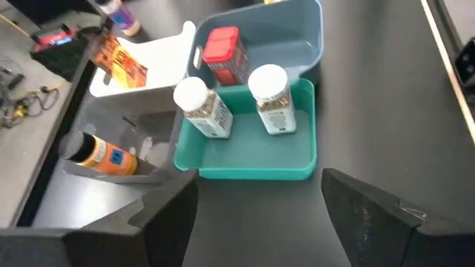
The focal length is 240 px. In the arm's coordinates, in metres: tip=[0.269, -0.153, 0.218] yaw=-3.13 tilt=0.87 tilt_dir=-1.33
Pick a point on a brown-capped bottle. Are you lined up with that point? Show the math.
Brown-capped bottle: at (97, 151)
Spot straight below the gripper: (295, 231)
Gap right in the image: about -0.268 m
Gap up in the image: about 0.108 m
Image right, in the arm's axes = (cos(yaw), sin(yaw)) = (cos(-3.13), sin(-3.13)) = (-1.000, -0.012)
Image up, in the arm's axes = (-sin(yaw), cos(yaw)) = (0.012, -1.000)
Move = gap right * image right + gap up * image up = -0.268 * (-1.000, -0.012) + 0.108 * (0.012, -1.000) = (0.269, -0.105) m
Goal = tip + move = (0.269, -0.153) + (0.269, -0.105) = (0.538, -0.258) m
Distance to move = sqrt(0.269^2 + (-0.105)^2) = 0.289 m
Lined up (within 0.02 m)? 0.289 >= 0.02, so no
